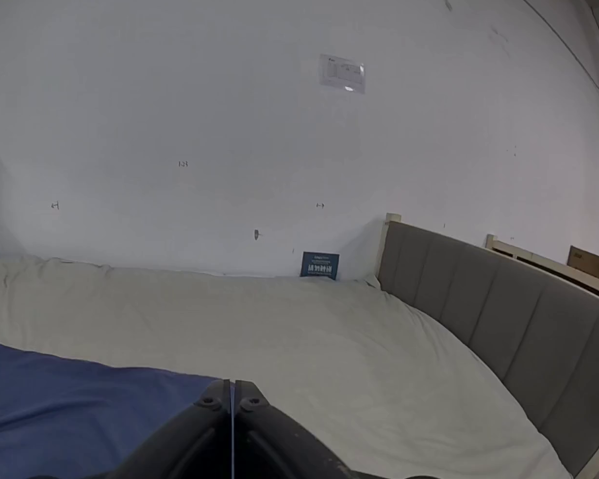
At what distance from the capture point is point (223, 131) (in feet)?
3.568

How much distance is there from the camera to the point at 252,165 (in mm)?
1143

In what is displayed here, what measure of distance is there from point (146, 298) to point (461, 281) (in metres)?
0.975

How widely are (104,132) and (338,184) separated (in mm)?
1086

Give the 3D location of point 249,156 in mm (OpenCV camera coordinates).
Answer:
(-201, -359, 1134)

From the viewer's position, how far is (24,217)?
89.1cm

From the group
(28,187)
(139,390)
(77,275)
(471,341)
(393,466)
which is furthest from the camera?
(28,187)

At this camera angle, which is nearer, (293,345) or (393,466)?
(393,466)

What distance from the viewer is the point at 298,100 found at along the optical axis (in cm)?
114.0

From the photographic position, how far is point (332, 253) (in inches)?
51.33

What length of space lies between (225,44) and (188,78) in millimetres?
235

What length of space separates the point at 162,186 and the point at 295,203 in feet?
1.914

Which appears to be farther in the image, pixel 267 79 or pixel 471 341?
pixel 267 79

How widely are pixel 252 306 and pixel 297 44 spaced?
45.37 inches

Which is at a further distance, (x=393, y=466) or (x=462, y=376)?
(x=462, y=376)

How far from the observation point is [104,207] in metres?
1.009

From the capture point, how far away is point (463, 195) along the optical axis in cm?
143.8

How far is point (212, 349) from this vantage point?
0.577 metres

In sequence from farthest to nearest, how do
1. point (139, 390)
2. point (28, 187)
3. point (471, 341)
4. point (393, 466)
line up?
point (28, 187) > point (471, 341) > point (139, 390) > point (393, 466)

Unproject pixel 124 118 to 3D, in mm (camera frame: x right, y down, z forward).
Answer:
(-727, -555, 966)

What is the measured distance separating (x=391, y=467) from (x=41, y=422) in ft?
1.879

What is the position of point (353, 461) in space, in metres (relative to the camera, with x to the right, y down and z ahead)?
(0.105, 0.340, 0.338)

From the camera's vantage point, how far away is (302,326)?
762 millimetres
